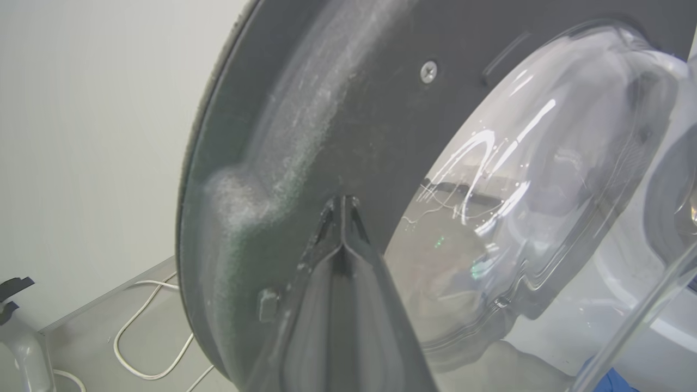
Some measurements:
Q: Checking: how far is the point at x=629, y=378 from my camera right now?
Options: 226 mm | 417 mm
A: 417 mm
